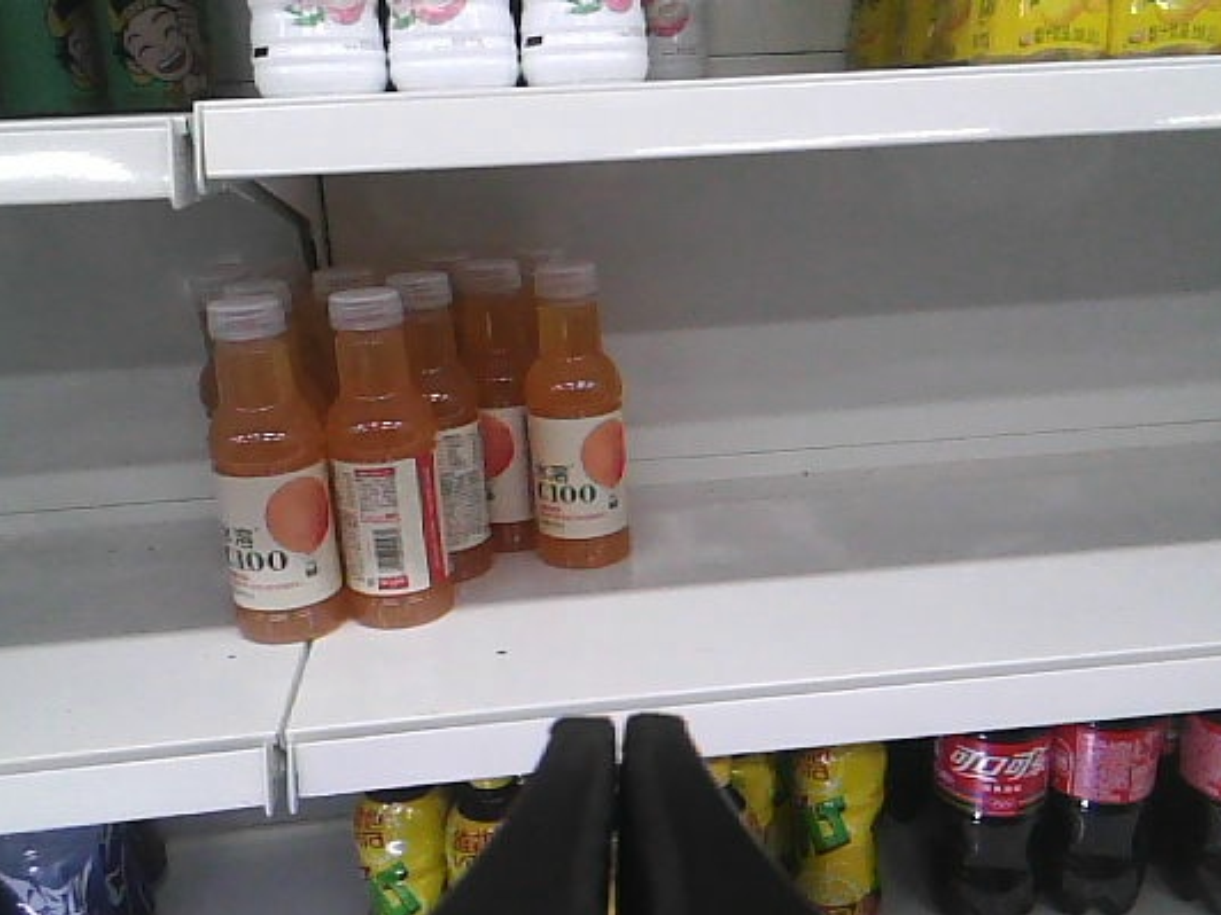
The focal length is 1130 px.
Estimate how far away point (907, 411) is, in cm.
92.5
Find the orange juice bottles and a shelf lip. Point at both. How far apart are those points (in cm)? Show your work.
Orange juice bottles: pixel (395, 459), depth ≈ 65.0 cm
Shelf lip: pixel (806, 691), depth ≈ 60.1 cm
Offset in the image plane ≈ 25.9 cm
Depth offset = 65.0 − 60.1 = 4.9 cm
Total distance = √(offset in the image plane² + depth offset²) = √(25.9² + 4.9²) = 26.4 cm
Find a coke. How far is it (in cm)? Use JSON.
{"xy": [994, 792], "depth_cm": 79.8}
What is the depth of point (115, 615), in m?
0.718
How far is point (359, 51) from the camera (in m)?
0.550
